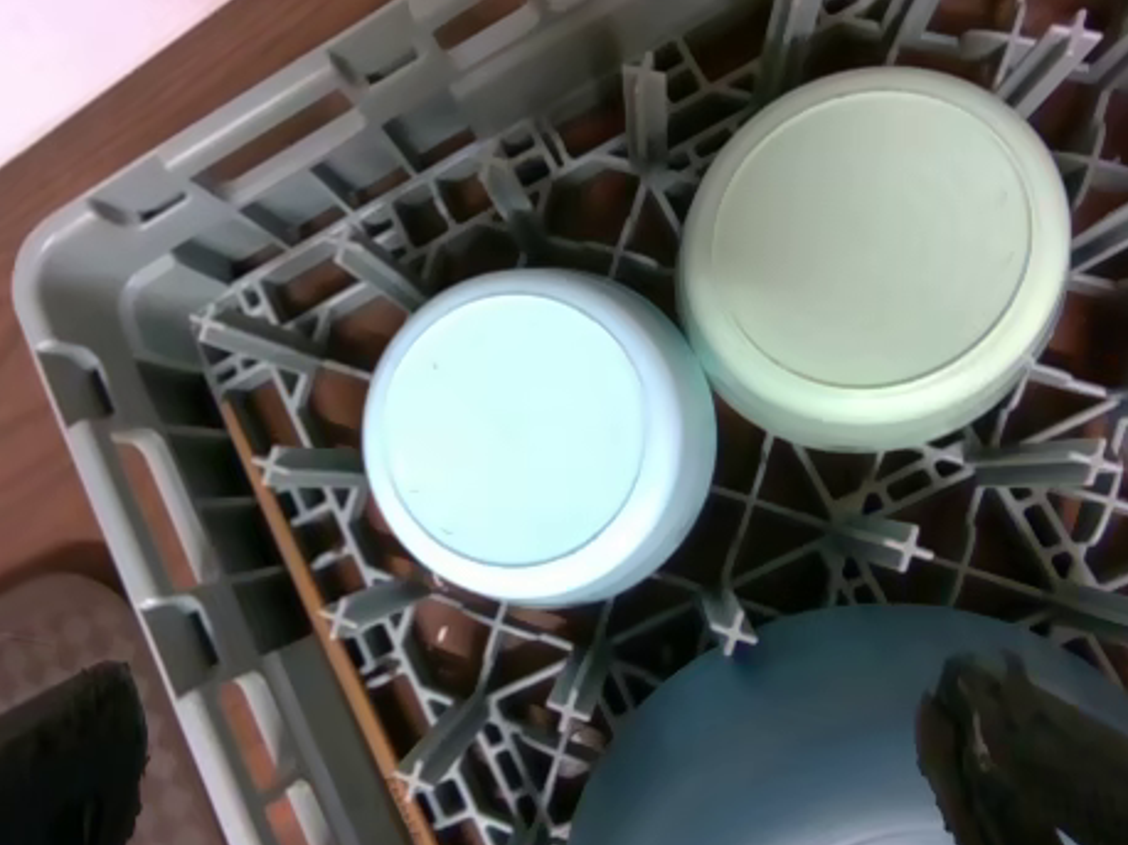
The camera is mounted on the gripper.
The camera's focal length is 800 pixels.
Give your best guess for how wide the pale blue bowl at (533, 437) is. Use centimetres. 10.7 centimetres
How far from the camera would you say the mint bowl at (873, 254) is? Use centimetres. 21.6 centimetres
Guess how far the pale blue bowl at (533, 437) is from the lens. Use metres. 0.232 metres
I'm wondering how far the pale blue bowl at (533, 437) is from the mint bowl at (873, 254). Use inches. 4.2 inches
